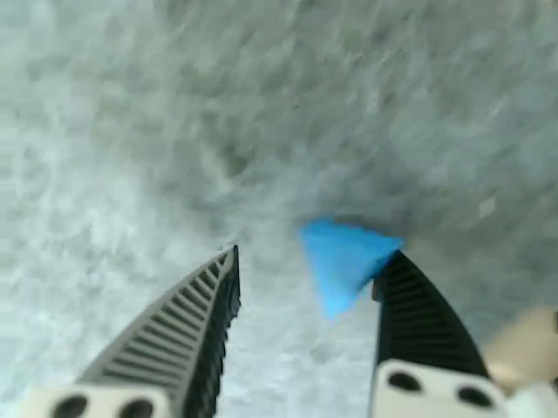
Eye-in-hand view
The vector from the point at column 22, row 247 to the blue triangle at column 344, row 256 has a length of 4.6 inches.
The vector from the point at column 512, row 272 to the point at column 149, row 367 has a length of 4.6 inches.
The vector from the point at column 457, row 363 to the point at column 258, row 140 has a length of 3.2 inches.
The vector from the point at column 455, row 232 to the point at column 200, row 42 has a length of 3.9 inches.
